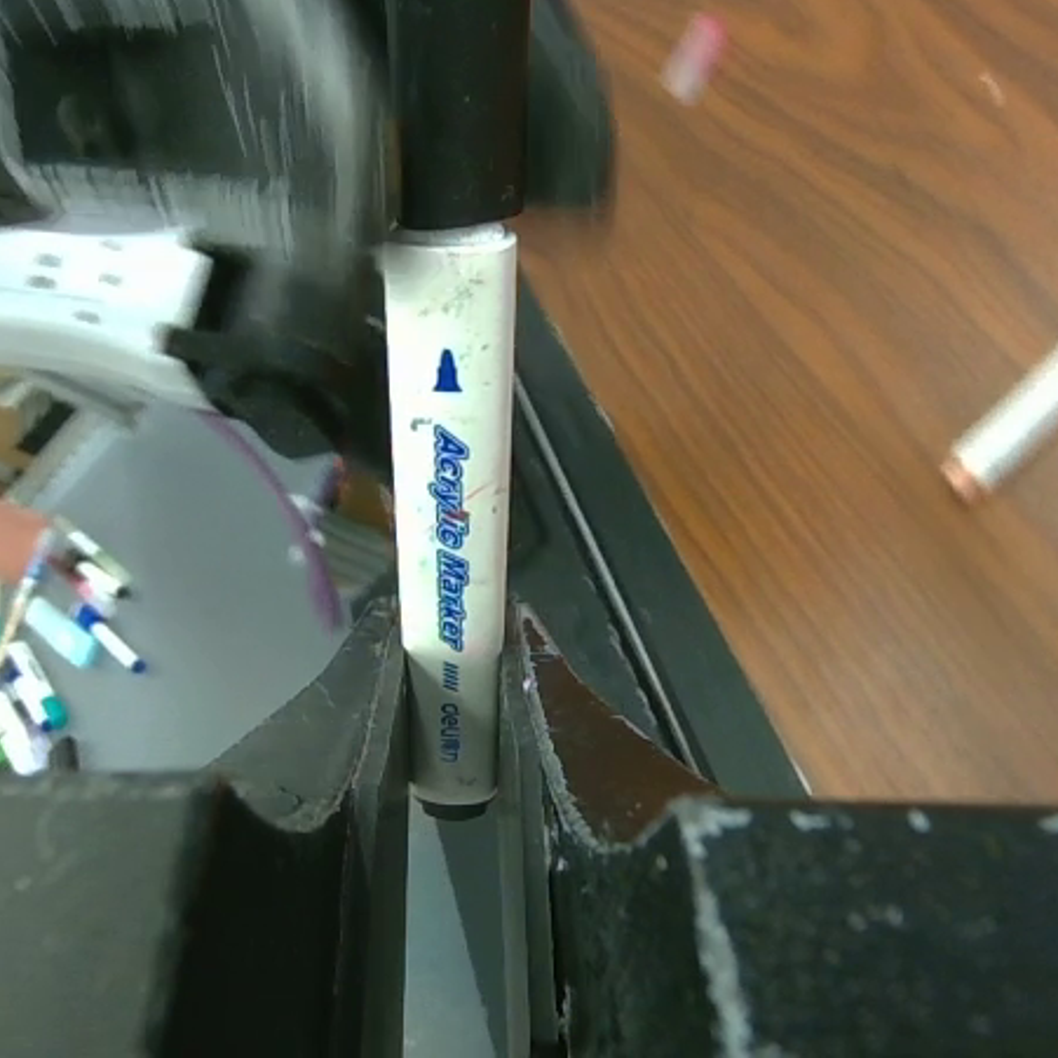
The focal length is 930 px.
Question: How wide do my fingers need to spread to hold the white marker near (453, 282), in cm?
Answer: 1.3

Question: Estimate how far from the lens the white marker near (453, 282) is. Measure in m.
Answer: 0.088

